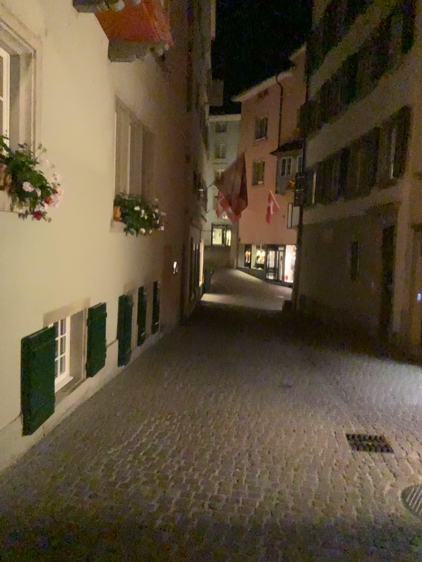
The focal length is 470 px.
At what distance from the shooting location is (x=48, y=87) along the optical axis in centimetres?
402

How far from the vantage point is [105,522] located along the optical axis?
9.61ft

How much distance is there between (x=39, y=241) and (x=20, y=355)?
0.98m

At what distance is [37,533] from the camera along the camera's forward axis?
2762 millimetres

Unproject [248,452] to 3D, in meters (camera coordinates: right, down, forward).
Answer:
(0.34, 1.57, 4.17)

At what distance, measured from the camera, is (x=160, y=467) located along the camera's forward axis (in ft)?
12.3

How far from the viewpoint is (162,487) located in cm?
342

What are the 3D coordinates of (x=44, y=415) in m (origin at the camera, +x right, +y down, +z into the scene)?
(-1.49, 1.26, 4.23)

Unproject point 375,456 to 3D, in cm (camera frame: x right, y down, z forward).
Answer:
(150, 165, 427)

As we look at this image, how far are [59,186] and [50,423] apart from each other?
2252 millimetres

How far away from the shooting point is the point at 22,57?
381cm

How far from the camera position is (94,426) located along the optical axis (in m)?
4.56

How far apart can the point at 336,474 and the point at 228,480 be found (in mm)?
927

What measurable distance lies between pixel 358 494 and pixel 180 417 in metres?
2.02

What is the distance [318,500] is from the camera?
11.1ft

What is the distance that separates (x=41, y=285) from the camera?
414 centimetres
